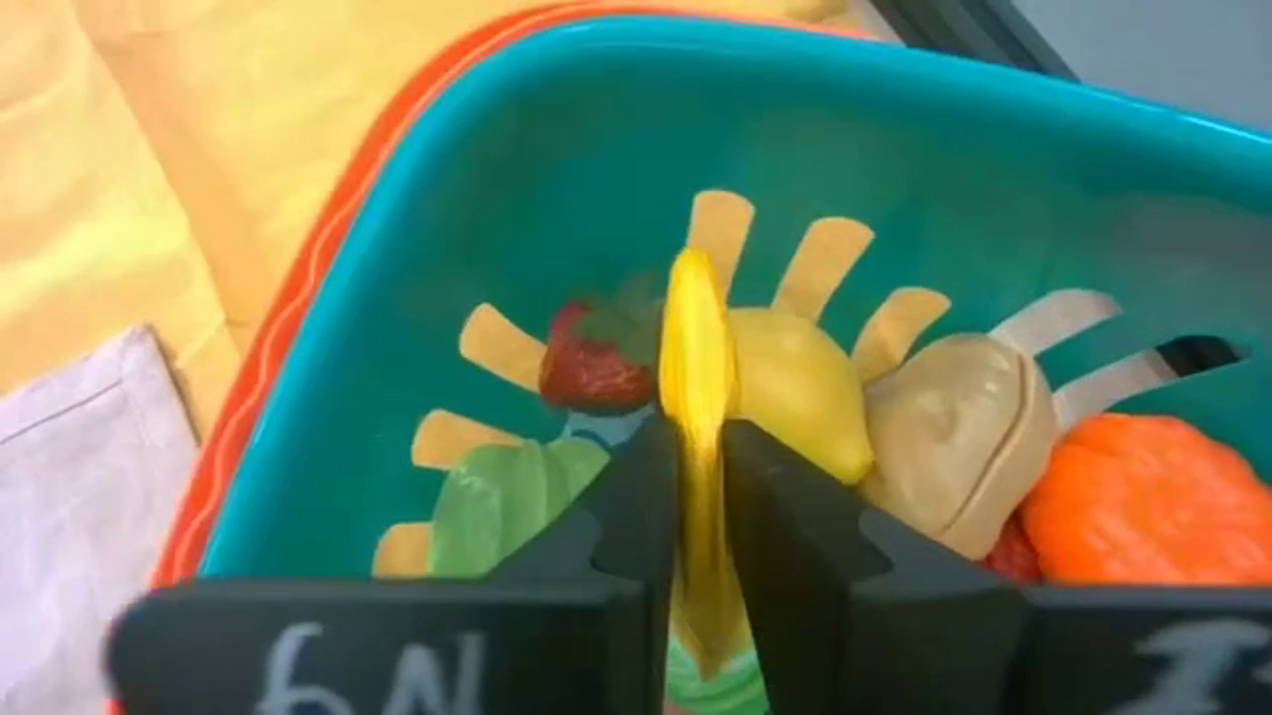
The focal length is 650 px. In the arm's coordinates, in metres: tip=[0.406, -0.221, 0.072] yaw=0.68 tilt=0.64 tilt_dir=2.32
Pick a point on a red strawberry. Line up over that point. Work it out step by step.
Red strawberry: at (593, 368)
Where the gripper would land: (695, 464)
Offset right in the image ≈ -0.023 m
Offset up in the image ≈ 0.030 m
Image right, in the arm's axes = (cos(yaw), sin(yaw)) = (cos(0.68), sin(0.68)) = (0.778, 0.629)
Image up, in the arm's axes = (-sin(yaw), cos(yaw)) = (-0.629, 0.778)
Move = offset right × image right + offset up × image up = -0.023 × (0.778, 0.629) + 0.030 × (-0.629, 0.778) = (-0.037, 0.009) m
Goal = tip + move = (0.406, -0.221) + (-0.037, 0.009) = (0.369, -0.212) m
Distance to move = √((-0.037)² + 0.009²) = 0.038 m
Already lined up (within 0.02 m)? 0.038 ≥ 0.02, so no
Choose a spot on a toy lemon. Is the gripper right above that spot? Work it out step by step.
Toy lemon: at (797, 388)
Where the gripper would land: (695, 464)
Offset right in the image ≈ 0.025 m
Offset up in the image ≈ 0.021 m
Image right, in the arm's axes = (cos(yaw), sin(yaw)) = (cos(0.68), sin(0.68)) = (0.778, 0.629)
Image up, in the arm's axes = (-sin(yaw), cos(yaw)) = (-0.629, 0.778)
Move = offset right × image right + offset up × image up = 0.025 × (0.778, 0.629) + 0.021 × (-0.629, 0.778) = (0.006, 0.032) m
Goal = tip + move = (0.406, -0.221) + (0.006, 0.032) = (0.412, -0.189) m
Distance to move = √(0.006² + 0.032²) = 0.033 m
Lined up (within 0.02 m)? 0.033 ≥ 0.02, so no
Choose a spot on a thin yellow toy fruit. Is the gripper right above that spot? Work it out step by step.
Thin yellow toy fruit: at (694, 378)
Where the gripper would land: (695, 464)
Offset right in the image ≈ -0.001 m
Offset up in the image ≈ 0.013 m
Image right, in the arm's axes = (cos(yaw), sin(yaw)) = (cos(0.68), sin(0.68)) = (0.778, 0.629)
Image up, in the arm's axes = (-sin(yaw), cos(yaw)) = (-0.629, 0.778)
Move = offset right × image right + offset up × image up = -0.001 × (0.778, 0.629) + 0.013 × (-0.629, 0.778) = (-0.009, 0.009) m
Goal = tip + move = (0.406, -0.221) + (-0.009, 0.009) = (0.397, -0.212) m
Distance to move = √((-0.009)² + 0.009²) = 0.013 m
Lined up (within 0.02 m)? 0.013 < 0.02, so yes
